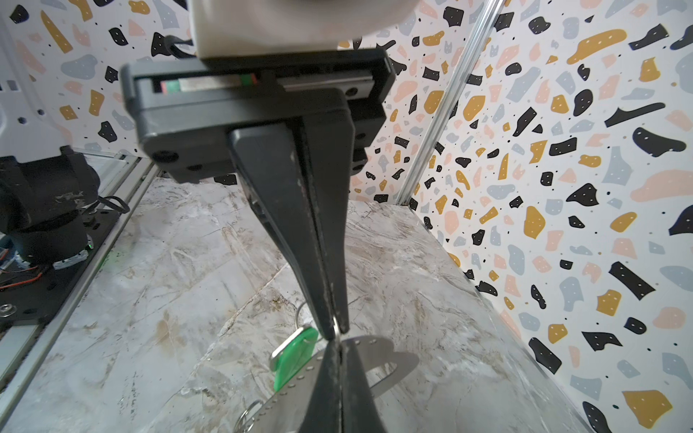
Q: Who is nearer to the camera, the surface at (347, 188) or the surface at (227, 326)?
A: the surface at (347, 188)
Q: What's the as-the-crow-flies distance from the surface at (212, 289) to the surface at (343, 357)?
A: about 358 millimeters
Q: Looking at this photo, what's the depth of the surface at (459, 90)?
A: about 692 millimeters
Q: Camera-wise, the surface at (368, 215) or the surface at (212, 289), which is closer?
A: the surface at (212, 289)
Q: quick q: the surface at (343, 357) under 37 millimeters from the cam? (yes/no)
A: no
Q: Guess how far the surface at (527, 186) is from the lens.
A: about 524 millimeters
